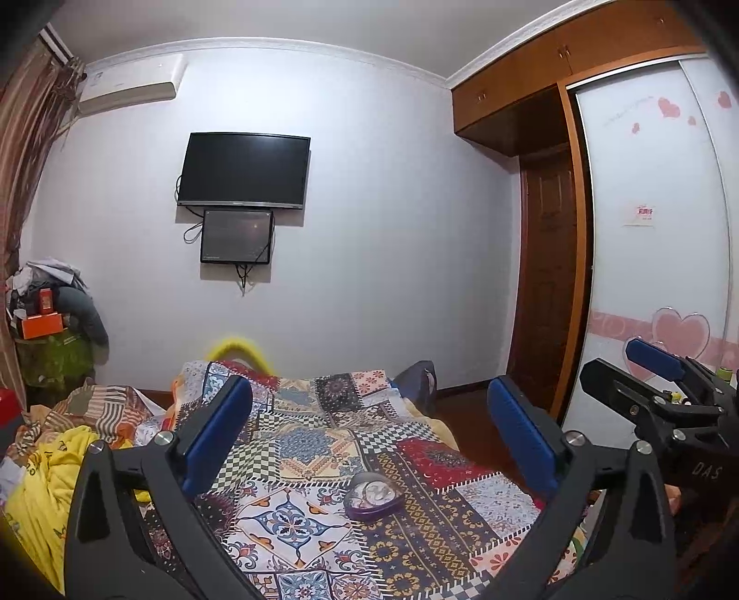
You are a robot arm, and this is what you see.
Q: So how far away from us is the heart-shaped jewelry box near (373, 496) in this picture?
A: Approx. 40.1 cm.
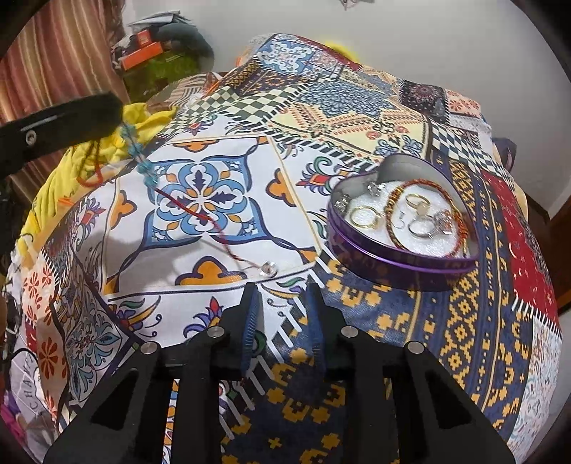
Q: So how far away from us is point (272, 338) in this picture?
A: Approx. 11.2 cm.
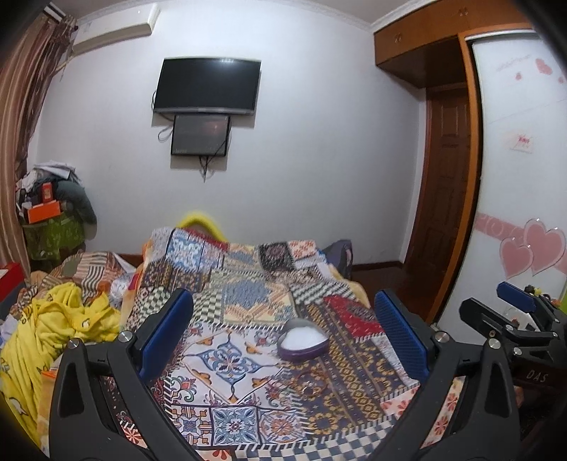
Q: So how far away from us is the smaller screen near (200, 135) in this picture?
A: Approx. 131.0 cm.
